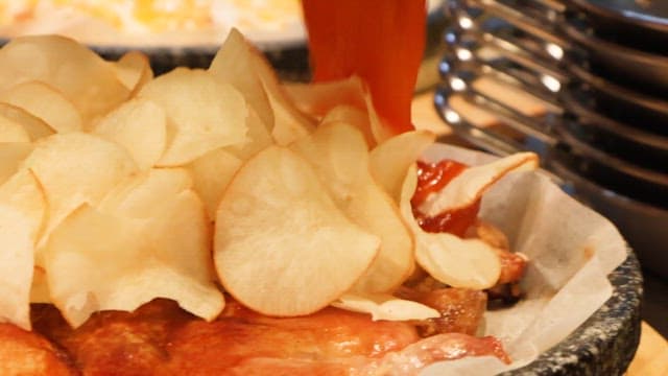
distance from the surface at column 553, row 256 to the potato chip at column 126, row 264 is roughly 0.143m
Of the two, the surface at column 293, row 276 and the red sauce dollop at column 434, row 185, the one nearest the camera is the surface at column 293, row 276.
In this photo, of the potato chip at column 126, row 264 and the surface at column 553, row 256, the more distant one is the surface at column 553, row 256.
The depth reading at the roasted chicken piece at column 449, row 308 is 0.467m.
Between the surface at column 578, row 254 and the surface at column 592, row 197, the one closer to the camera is the surface at column 578, row 254.
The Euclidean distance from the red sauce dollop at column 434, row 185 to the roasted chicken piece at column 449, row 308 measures 0.062m.
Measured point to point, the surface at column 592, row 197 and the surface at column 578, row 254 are 0.152m apart.
